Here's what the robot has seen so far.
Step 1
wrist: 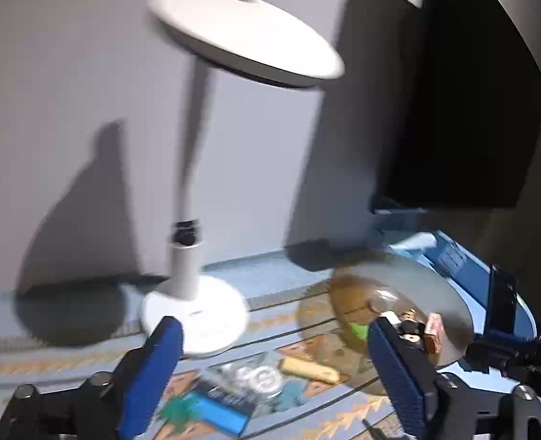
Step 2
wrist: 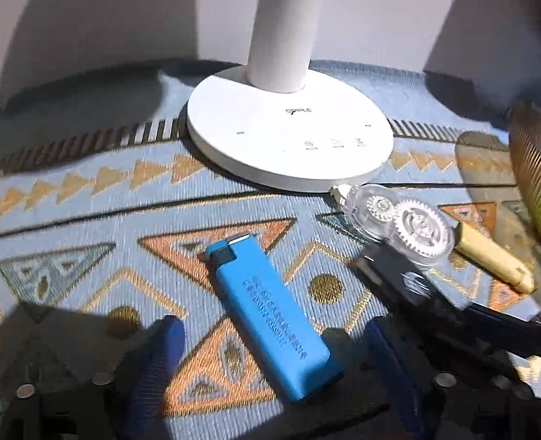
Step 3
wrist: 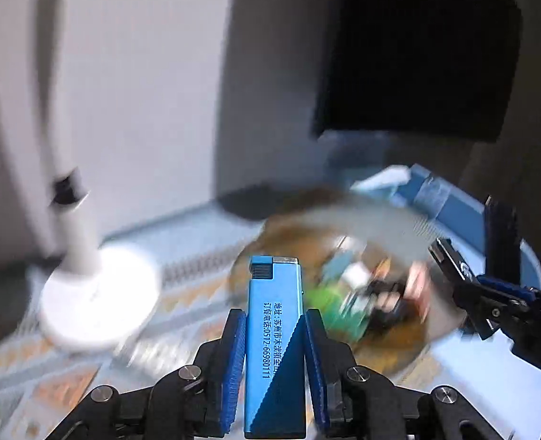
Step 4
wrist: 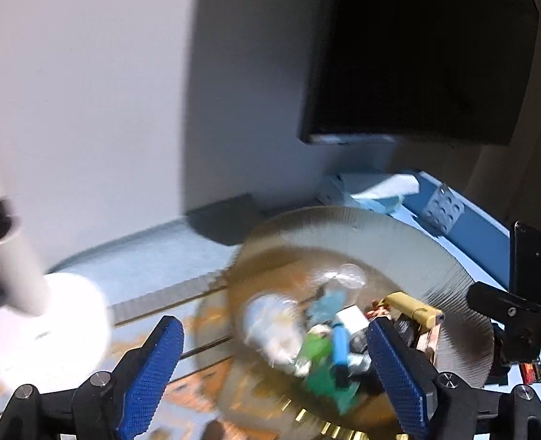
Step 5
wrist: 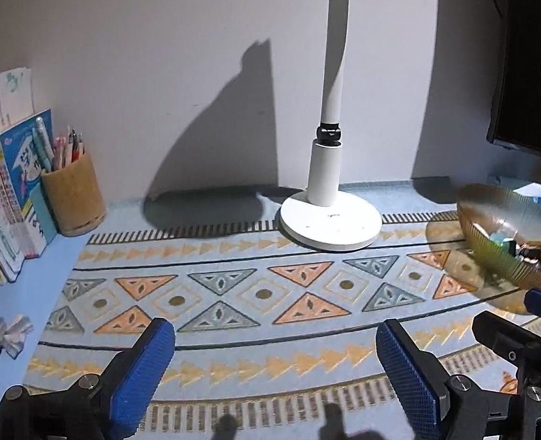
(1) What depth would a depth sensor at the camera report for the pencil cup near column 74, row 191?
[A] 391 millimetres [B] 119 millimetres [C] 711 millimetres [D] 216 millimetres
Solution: [A]
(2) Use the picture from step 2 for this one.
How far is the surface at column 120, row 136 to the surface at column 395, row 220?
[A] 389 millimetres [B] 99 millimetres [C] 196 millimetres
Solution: [C]
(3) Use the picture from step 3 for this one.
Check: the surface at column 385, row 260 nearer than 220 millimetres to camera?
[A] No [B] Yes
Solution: [A]
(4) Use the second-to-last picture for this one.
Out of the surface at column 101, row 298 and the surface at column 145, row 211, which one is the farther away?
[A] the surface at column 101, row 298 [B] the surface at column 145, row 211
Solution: [B]
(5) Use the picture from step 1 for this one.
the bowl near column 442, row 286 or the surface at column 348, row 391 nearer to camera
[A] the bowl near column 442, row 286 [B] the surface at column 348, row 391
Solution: [B]
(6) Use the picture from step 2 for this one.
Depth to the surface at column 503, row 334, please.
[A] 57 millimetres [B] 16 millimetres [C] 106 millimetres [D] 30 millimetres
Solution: [C]
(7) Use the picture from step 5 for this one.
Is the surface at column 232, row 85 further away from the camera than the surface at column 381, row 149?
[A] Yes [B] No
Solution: [B]
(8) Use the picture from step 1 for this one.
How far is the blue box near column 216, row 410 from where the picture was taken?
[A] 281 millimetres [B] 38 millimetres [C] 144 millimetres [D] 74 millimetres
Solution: [A]
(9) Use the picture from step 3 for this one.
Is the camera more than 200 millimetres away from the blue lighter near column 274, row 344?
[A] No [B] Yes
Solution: [A]
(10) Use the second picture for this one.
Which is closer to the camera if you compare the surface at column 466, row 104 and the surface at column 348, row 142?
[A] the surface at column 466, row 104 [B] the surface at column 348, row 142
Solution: [B]
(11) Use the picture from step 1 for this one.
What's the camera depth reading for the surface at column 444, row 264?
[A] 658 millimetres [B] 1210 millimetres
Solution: [A]
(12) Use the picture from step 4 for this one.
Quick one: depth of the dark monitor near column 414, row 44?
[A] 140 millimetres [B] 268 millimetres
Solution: [B]
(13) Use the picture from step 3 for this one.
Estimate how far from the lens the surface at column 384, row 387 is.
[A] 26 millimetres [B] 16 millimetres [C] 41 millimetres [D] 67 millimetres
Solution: [D]
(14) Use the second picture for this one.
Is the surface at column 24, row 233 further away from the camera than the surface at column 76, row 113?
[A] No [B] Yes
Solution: [A]
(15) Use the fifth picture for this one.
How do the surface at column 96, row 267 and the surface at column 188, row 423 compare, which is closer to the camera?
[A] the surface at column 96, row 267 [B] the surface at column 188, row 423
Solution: [B]
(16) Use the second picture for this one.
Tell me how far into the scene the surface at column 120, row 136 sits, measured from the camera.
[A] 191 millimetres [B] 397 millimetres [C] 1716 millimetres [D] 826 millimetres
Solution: [A]
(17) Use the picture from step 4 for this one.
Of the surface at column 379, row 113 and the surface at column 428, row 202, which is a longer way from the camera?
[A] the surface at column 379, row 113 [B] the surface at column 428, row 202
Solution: [B]
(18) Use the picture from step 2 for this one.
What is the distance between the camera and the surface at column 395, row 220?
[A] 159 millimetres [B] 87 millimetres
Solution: [A]
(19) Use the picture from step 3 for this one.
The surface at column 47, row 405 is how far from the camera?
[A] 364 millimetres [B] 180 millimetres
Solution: [B]
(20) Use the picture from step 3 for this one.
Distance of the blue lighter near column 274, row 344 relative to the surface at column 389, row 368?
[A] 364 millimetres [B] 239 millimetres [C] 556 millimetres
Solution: [B]
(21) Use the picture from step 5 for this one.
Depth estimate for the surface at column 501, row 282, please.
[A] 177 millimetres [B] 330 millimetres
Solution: [B]
